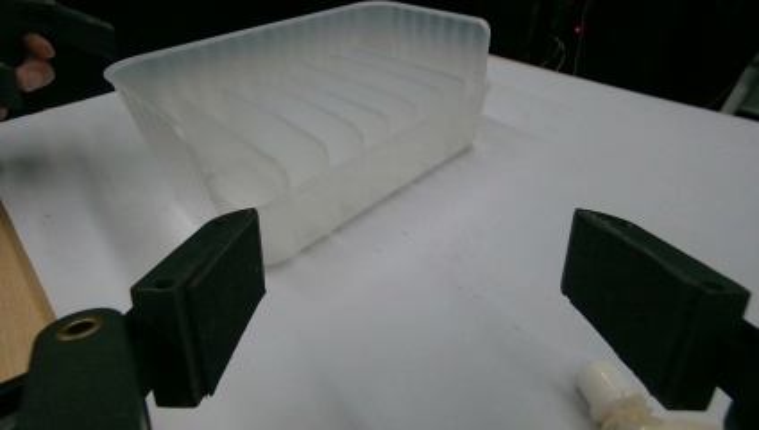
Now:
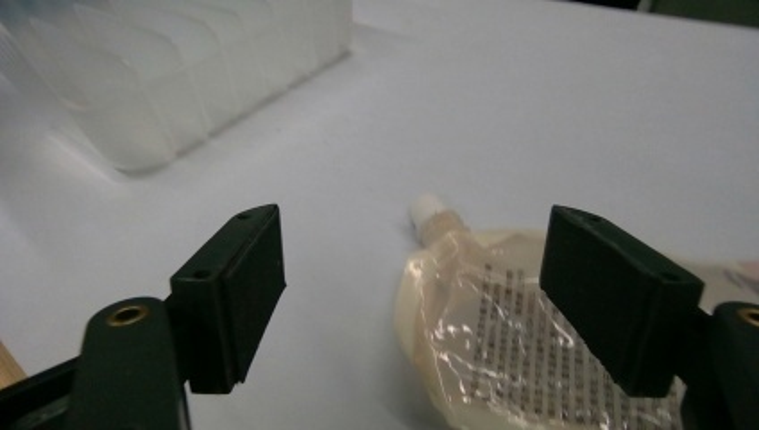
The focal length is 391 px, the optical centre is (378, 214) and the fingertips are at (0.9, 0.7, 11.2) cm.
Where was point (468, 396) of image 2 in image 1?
out of view
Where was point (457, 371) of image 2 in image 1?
out of view
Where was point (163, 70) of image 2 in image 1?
[312, 173]
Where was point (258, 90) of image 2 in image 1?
[387, 187]
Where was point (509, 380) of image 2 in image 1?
out of view
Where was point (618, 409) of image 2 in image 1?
out of view
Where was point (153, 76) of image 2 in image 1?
[302, 179]
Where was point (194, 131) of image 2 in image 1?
[322, 229]
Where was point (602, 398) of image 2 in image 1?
out of view
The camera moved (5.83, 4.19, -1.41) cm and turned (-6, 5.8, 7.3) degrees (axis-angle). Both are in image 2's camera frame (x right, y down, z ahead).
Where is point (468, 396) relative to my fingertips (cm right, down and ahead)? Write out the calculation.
Same point in image 1: out of view, so can't triangulate
Depth by eye ≈ 13.2 cm
Right of the camera = (x - centre x) × depth / focal length = (468 - 378) × 13.2 / 391 = 3.0 cm
Down from the camera = (y - centre y) × depth / focal length = (396 - 214) × 13.2 / 391 = 6.1 cm
From the fingertips = (right, down, depth) - fingertips = (3.0, 6.1, 13.2) - (0.9, 0.7, 11.2) = (2.1, 5.4, 2.0) cm
Is that point where the fingertips would close? no
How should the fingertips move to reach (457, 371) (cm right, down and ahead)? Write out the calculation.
Same point in image 1: out of view, so can't triangulate
Depth by eye ≈ 13.8 cm
Right of the camera = (x - centre x) × depth / focal length = (457 - 378) × 13.8 / 391 = 2.8 cm
Down from the camera = (y - centre y) × depth / focal length = (371 - 214) × 13.8 / 391 = 5.5 cm
From the fingertips = (right, down, depth) - fingertips = (2.8, 5.5, 13.8) - (0.9, 0.7, 11.2) = (1.9, 4.8, 2.6) cm
Is that point where the fingertips would close? no
